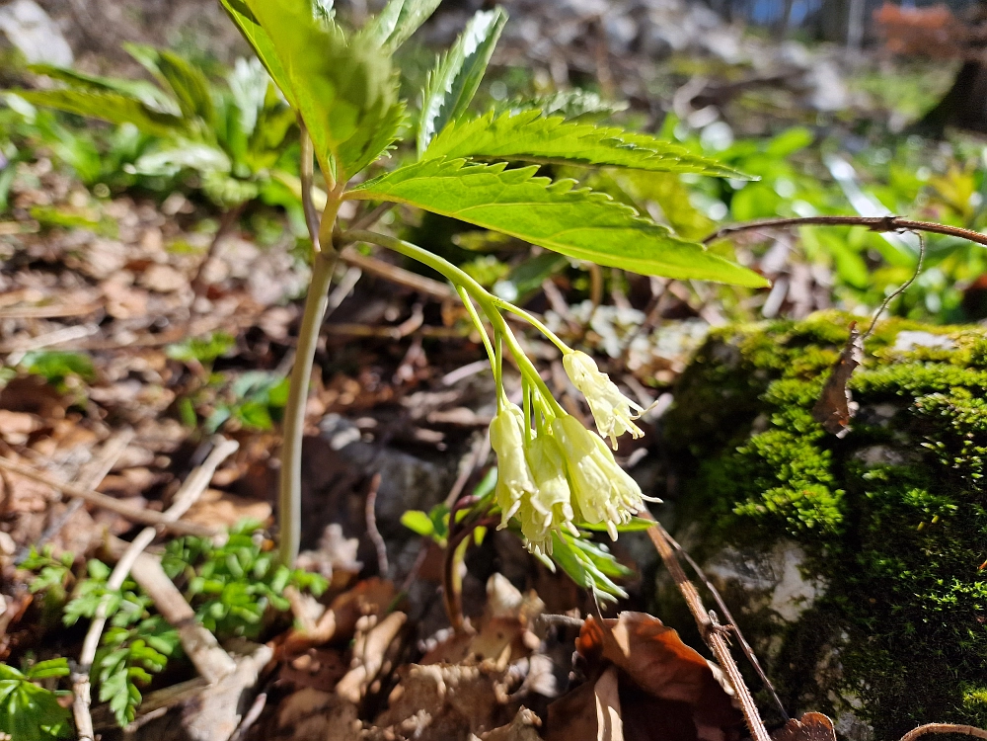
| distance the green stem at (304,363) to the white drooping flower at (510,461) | 5.7 centimetres |
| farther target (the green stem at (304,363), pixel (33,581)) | Pixel (33,581) |
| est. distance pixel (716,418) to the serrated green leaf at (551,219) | 11.0 centimetres |
